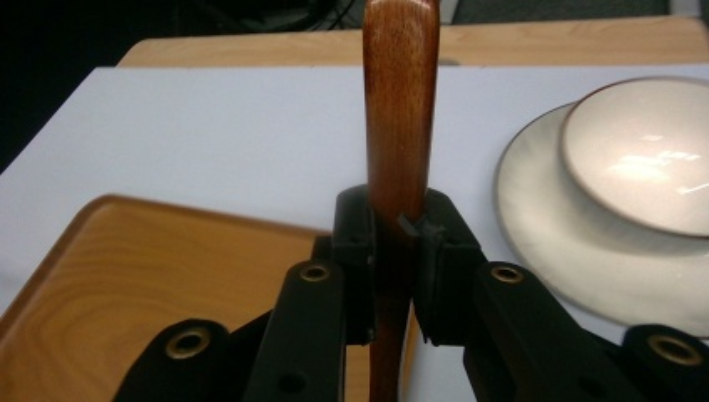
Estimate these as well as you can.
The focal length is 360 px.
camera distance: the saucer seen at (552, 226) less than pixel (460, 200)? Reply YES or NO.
YES
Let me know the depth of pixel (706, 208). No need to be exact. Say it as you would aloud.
twenty centimetres
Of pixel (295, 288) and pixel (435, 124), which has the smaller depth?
pixel (295, 288)
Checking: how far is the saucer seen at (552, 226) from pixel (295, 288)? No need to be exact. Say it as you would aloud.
twenty-four centimetres
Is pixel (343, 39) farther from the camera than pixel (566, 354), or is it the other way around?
pixel (343, 39)
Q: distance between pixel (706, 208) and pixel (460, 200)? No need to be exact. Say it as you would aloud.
fifteen centimetres
